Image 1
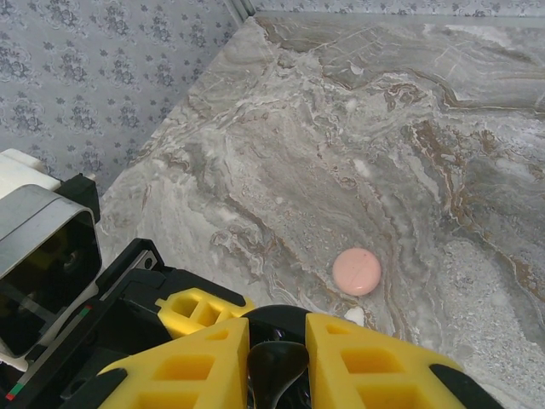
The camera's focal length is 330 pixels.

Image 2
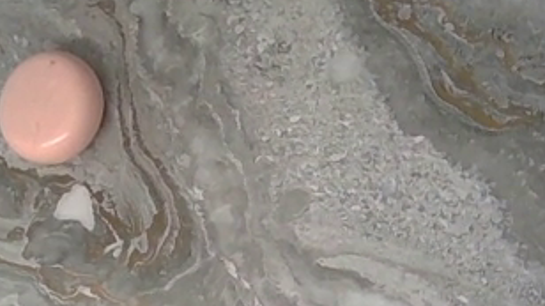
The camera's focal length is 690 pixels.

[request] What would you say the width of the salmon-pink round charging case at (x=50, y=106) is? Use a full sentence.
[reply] The salmon-pink round charging case at (x=50, y=106) measures 49 mm across.
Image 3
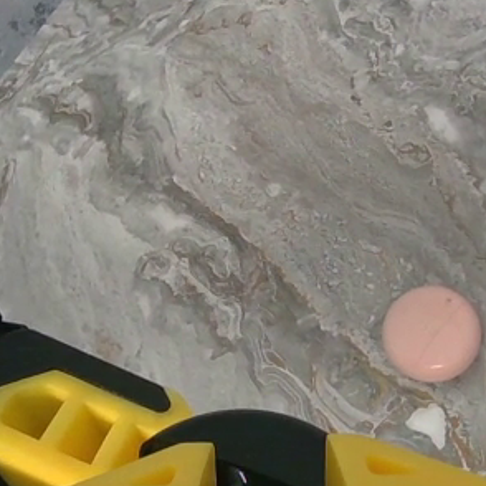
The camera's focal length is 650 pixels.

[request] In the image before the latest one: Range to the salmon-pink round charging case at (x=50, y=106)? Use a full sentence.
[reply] The salmon-pink round charging case at (x=50, y=106) sits 289 mm from the camera.
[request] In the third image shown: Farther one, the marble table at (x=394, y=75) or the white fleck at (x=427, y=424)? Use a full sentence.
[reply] Measured from the camera, the farther of the marble table at (x=394, y=75) and the white fleck at (x=427, y=424) is the marble table.
